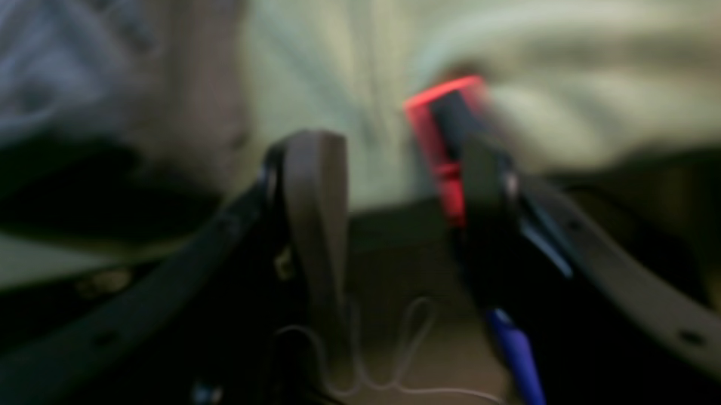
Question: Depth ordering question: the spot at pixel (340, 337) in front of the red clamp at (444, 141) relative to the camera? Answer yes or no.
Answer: No

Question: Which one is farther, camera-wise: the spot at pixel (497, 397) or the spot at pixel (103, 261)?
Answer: The spot at pixel (497, 397)

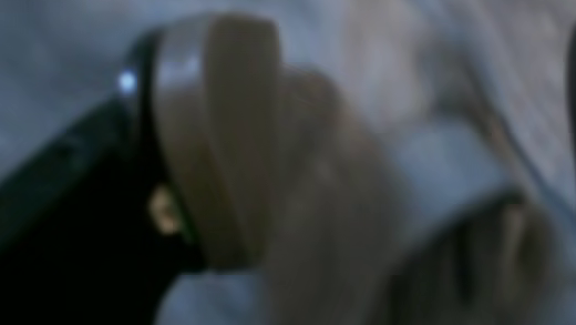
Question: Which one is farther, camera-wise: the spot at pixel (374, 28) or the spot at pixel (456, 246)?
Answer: The spot at pixel (374, 28)

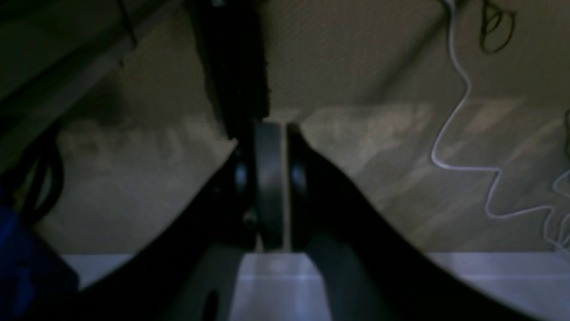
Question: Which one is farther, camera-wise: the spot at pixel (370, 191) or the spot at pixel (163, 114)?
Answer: The spot at pixel (370, 191)

